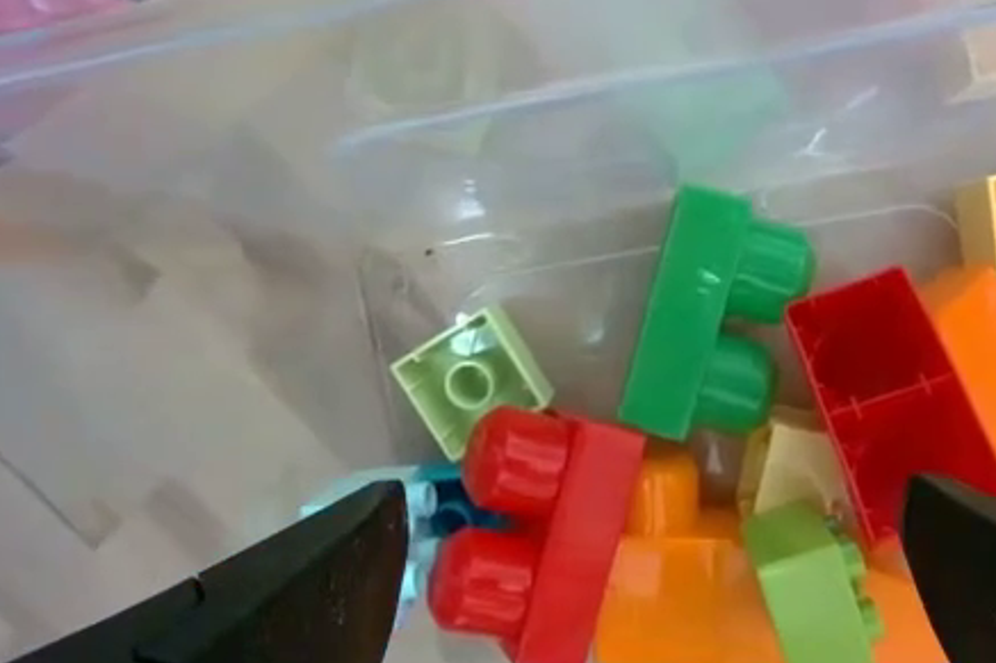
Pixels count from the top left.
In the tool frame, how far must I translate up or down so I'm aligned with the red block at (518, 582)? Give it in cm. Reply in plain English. The up/down offset of the red block at (518, 582) from the tool axis, in the end effector's frame, is 5.5 cm down.
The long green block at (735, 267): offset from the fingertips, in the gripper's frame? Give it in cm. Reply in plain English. Move the gripper 2.3 cm right, 2.0 cm up and 9.0 cm forward.
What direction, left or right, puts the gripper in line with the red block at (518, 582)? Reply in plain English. My answer: left.
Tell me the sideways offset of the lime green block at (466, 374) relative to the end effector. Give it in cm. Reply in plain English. It's 4.9 cm left.
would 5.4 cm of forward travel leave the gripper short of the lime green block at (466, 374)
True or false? True
